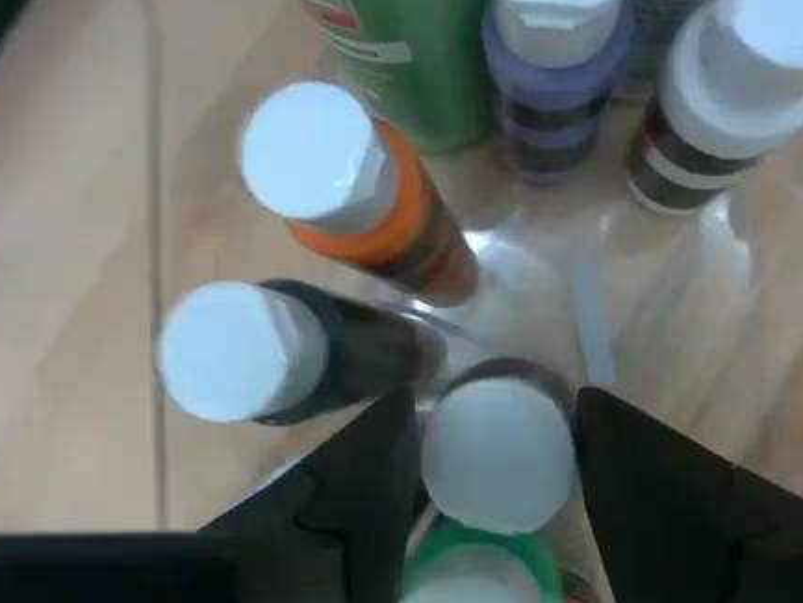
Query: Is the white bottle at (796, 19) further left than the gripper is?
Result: No
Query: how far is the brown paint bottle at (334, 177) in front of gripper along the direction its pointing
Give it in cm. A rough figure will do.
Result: 2 cm
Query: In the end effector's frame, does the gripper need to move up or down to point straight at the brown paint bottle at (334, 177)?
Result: Up
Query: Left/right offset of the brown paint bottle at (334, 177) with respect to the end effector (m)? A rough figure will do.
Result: Left 0.03 m
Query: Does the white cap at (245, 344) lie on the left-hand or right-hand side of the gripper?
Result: Left
